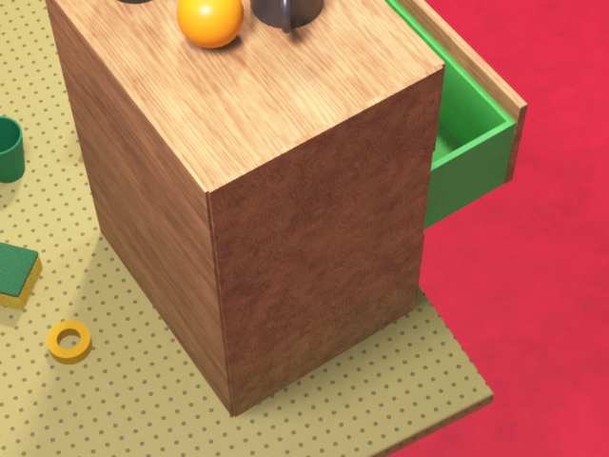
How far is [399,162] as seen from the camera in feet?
4.842

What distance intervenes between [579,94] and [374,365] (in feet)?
4.640

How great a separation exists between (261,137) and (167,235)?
0.795ft

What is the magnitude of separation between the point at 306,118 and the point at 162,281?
0.414 m

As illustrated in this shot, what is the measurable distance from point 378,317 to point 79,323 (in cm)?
40.0

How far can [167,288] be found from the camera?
1.665m

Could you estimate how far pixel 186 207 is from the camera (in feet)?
4.545

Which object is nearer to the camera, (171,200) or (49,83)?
(171,200)

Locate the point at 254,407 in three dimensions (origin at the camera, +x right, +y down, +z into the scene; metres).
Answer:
(-0.065, 0.233, 1.714)

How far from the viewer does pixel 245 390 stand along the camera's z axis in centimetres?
166.8

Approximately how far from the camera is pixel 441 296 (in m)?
2.672

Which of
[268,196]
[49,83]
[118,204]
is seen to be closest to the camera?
[268,196]

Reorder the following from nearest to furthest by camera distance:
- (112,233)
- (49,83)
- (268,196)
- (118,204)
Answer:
(268,196) < (118,204) < (112,233) < (49,83)

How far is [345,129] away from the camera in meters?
1.361

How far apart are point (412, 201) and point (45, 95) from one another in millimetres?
714

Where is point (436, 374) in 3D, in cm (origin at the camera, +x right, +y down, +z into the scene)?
(17.4, 19.3, 173.9)

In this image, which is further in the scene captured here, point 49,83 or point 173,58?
point 49,83

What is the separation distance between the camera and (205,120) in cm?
134.8

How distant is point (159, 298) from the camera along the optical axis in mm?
1740

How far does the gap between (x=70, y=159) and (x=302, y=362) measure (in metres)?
0.500

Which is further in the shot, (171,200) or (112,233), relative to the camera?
(112,233)

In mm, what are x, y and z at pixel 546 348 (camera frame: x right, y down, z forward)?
(479, 238, 2602)

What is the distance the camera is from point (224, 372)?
161.8 centimetres
